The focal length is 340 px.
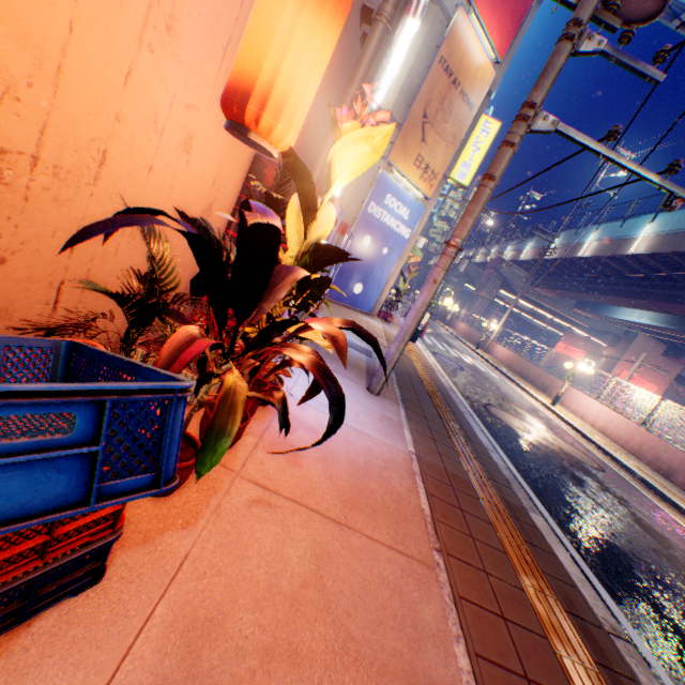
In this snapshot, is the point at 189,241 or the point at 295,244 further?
the point at 295,244

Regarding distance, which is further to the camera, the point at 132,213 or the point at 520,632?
the point at 520,632

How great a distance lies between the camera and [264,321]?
2305mm

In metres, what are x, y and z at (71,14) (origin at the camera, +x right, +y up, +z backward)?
(-1.05, 1.27, -1.33)

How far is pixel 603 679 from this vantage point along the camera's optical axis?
2164 millimetres

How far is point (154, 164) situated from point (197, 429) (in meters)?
1.80

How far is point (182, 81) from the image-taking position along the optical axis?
6.63 feet

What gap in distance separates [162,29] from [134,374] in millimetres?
1833

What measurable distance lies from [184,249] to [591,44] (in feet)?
17.1

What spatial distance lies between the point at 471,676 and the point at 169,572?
1617 mm

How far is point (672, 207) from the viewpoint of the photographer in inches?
171

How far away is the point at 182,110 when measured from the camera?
2131 millimetres

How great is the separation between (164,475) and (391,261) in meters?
12.5

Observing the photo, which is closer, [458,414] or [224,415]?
[224,415]

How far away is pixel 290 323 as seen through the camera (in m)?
1.57

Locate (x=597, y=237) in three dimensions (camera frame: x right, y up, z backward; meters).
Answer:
(18.06, 7.46, -24.23)

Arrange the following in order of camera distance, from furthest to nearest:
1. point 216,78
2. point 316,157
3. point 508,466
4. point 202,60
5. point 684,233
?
point 684,233 > point 508,466 > point 316,157 > point 216,78 > point 202,60

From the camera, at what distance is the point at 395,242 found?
12.3 metres

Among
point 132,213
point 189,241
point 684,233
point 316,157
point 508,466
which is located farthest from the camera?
point 684,233

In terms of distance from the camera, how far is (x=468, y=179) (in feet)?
43.6

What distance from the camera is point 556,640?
228 cm

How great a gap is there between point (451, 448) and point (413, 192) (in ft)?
32.2

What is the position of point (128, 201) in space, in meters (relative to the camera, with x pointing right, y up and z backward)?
(-1.29, 0.85, -2.07)
